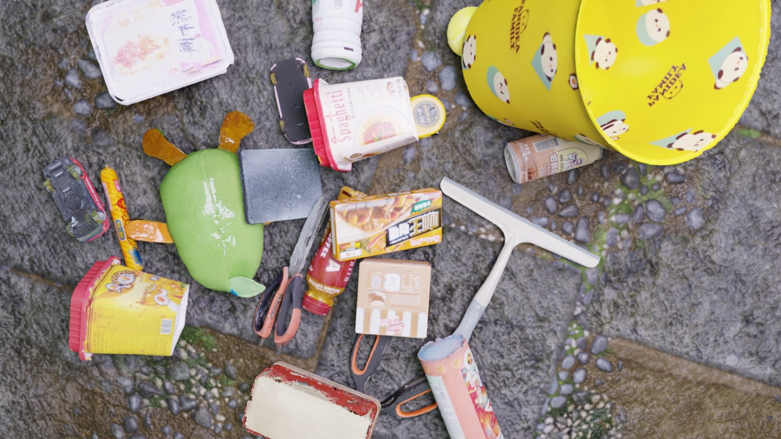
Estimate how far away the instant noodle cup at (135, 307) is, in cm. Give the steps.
Edge pixels: (69, 307), (186, 307)
True size ~ 15.6 cm
Size in the image = 186 - 69 = 117 px
Focal length ~ 560 px
Depth = focal length * true size / size in the image = 560 * 15.6 / 117 = 74.7 cm
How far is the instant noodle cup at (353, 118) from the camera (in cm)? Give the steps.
Edge pixels: (308, 125), (415, 125)
True size ~ 13.8 cm
Size in the image = 415 - 308 = 107 px
Depth = focal length * true size / size in the image = 560 * 13.8 / 107 = 72.2 cm
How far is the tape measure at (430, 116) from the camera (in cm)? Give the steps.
Edge pixels: (424, 94), (433, 134)
True size ~ 5.8 cm
Size in the image = sqrt((433 - 424)**2 + (134 - 94)**2) = 41 px
Depth = focal length * true size / size in the image = 560 * 5.8 / 41 = 79.2 cm
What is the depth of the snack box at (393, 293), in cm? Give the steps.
Edge pixels: (392, 259), (393, 336)
True size ~ 10.5 cm
Size in the image = sqrt((393 - 392)**2 + (336 - 259)**2) = 77 px
Depth = focal length * true size / size in the image = 560 * 10.5 / 77 = 76.4 cm
